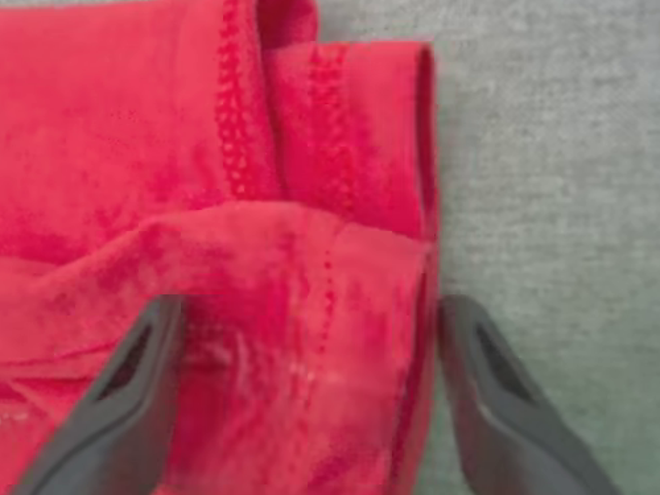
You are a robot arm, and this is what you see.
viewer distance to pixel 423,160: 10 cm.
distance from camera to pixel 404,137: 10 cm.
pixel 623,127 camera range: 11 cm.
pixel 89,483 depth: 7 cm.
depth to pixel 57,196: 12 cm.
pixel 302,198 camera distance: 11 cm.
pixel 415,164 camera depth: 10 cm.
